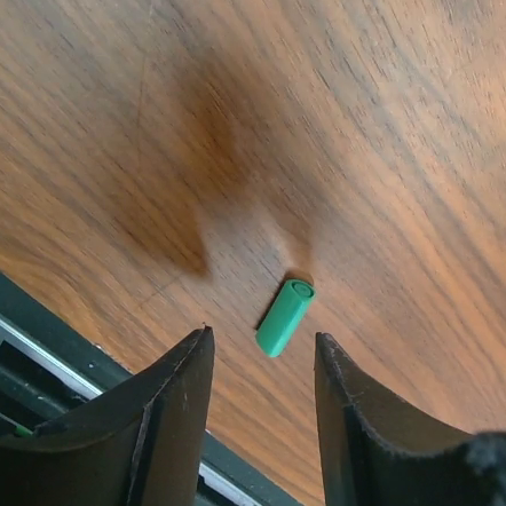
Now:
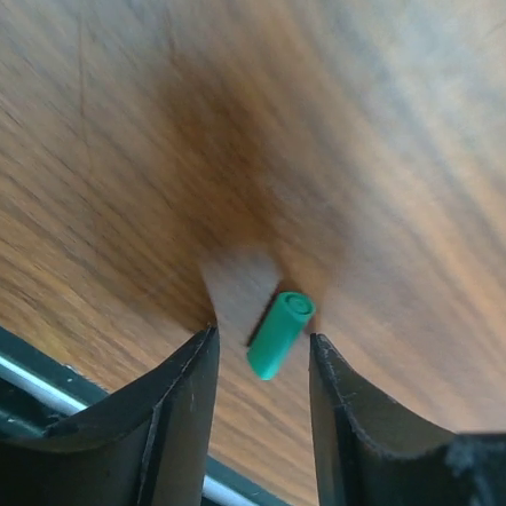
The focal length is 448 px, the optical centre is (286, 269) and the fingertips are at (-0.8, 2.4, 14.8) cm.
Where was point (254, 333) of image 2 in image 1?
[263, 317]
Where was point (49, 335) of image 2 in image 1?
[85, 316]
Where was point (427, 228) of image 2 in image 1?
[409, 226]
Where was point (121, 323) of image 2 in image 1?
[149, 305]
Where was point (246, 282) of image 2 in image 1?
[259, 270]
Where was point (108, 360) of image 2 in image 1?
[133, 340]
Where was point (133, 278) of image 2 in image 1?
[163, 265]
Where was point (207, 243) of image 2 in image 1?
[229, 235]
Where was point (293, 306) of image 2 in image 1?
[298, 291]
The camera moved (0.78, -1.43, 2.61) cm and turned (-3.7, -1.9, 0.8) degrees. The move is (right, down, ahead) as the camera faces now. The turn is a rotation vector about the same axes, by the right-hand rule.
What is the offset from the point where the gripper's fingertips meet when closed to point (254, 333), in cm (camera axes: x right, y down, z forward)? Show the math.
Match in image 1: (263, 317)
Lens distortion: small
Corrected for the turn = (263, 317) rotated by (3.7, 1.9, -0.8) degrees = (278, 288)
Parallax in y = 288 - 333 = -45 px
Pixels from centre = 288 - 269 = 19 px
Depth = (focal length * move down - pixels from centre * move ahead) / parallax = (448 * (-1.43) - 19 * 2.61) / (-45) = (-640.64 - 49.59) / (-45) = -690.23 / (-45) = 15.3 cm
Right of the camera = (x - centre x) * depth / focal length = (254 - 286) * 15.3 / 448 = -1.1 cm
Down from the camera = (y - centre y) * depth / focal length = (333 - 269) * 15.3 / 448 = 2.2 cm
Offset = (right, down, depth) - fingertips = (-1.1, 2.2, 15.3) - (-0.8, 2.4, 14.8) = (-0.3, -0.2, 0.5) cm
Between the fingers? maybe
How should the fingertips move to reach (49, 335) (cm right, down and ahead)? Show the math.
Match in image 1: (85, 316)
Lens distortion: small
Corrected for the turn = (85, 316) rotated by (3.7, 1.9, -0.8) degrees = (104, 289)
Parallax in x = 104 - 49 = 55 px
Pixels from centre = 104 - 286 = -182 px
Depth = (focal length * move right - pixels from centre * move ahead) / parallax = (448 * 0.78 - (-182) * 2.61) / 55 = (349.44 - (-475.02)) / 55 = 824.46 / 55 = 15.0 cm
Right of the camera = (x - centre x) * depth / focal length = (49 - 286) * 15.0 / 448 = -7.9 cm
Down from the camera = (y - centre y) * depth / focal length = (335 - 269) * 15.0 / 448 = 2.2 cm
Offset = (right, down, depth) - fingertips = (-7.9, 2.2, 15.0) - (-0.8, 2.4, 14.8) = (-7.1, -0.2, 0.2) cm
Between the fingers? no
